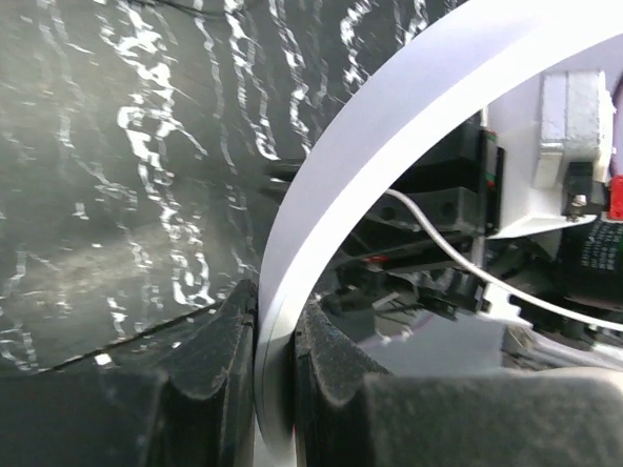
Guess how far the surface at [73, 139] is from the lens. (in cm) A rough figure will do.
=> Roughly 39 centimetres.
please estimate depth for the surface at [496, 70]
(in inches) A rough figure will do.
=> The camera is 3 inches from the surface at [496, 70].
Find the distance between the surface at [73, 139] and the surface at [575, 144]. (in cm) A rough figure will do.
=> Close to 38 centimetres.
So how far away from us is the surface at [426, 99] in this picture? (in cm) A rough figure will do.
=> It's roughly 8 centimetres from the lens.
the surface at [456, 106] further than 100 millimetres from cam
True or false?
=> false
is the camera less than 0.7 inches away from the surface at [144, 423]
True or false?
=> false
